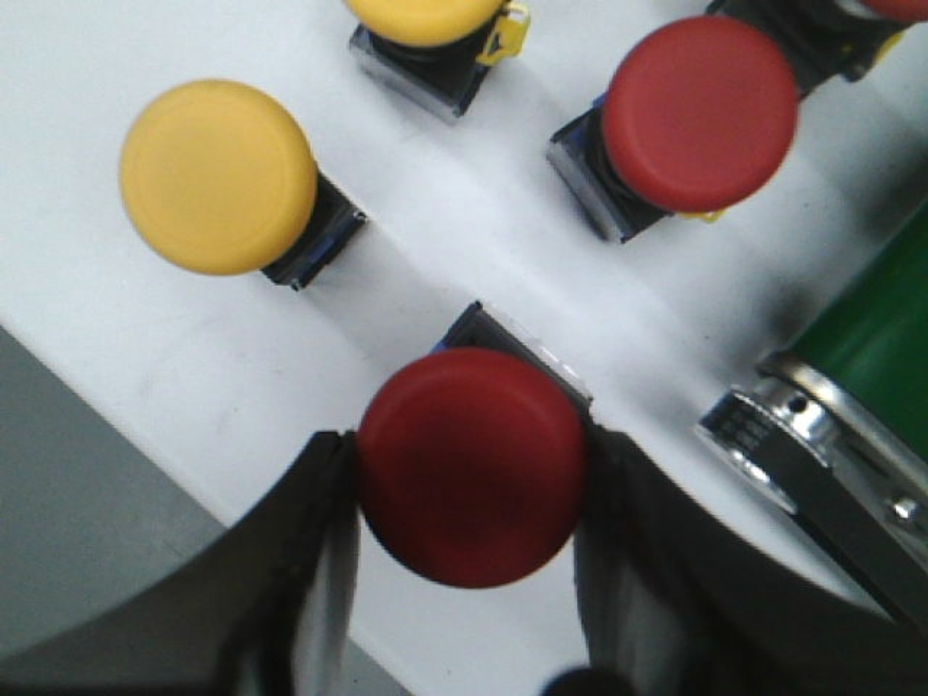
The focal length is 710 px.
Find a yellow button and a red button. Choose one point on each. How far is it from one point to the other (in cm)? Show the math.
Yellow button: at (218, 167), depth ≈ 14.0 cm
Red button: at (701, 109), depth ≈ 14.1 cm
Gap in the image plane ≈ 9.6 cm
Depth gap = 14.1 - 14.0 = 0.1 cm
Total distance = √(gap in the image plane² + depth gap²) = √(9.6² + 0.1²) = 9.6 cm
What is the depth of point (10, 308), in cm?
21.6
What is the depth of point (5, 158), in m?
0.214
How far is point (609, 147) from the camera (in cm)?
14.5
